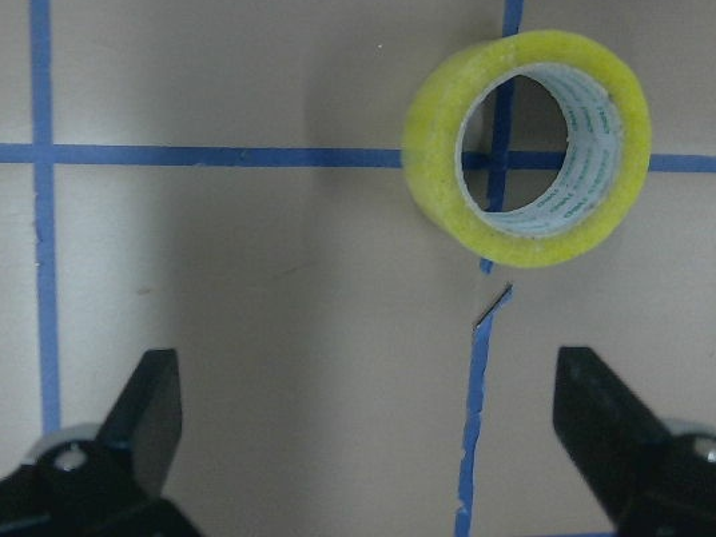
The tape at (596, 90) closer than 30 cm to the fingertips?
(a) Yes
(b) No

a

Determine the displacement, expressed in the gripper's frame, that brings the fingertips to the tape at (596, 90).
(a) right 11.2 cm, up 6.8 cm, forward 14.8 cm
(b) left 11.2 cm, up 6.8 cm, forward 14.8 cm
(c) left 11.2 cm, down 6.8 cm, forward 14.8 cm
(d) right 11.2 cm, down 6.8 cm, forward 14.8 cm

a

